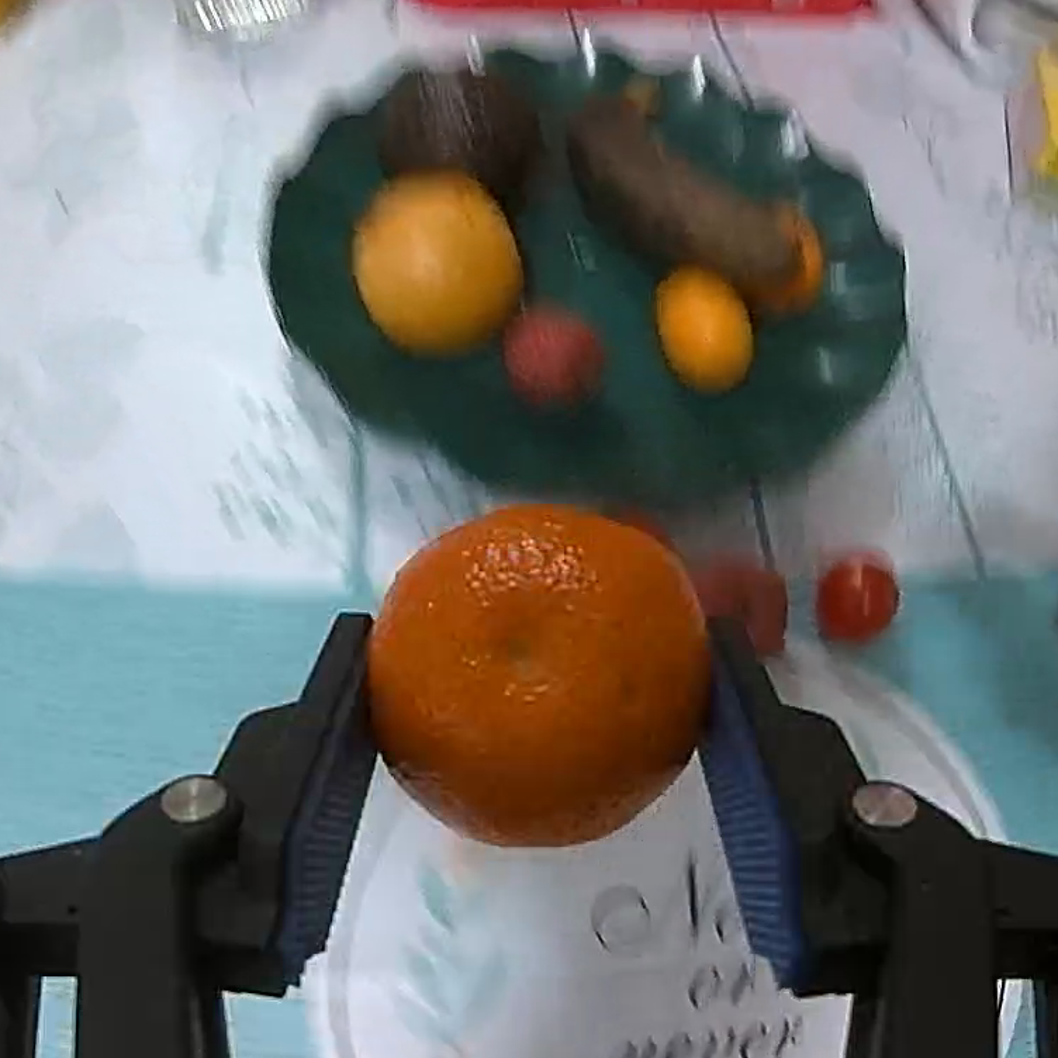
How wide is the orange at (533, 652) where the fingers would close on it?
about 4.1 cm

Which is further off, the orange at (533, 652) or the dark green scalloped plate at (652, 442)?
the dark green scalloped plate

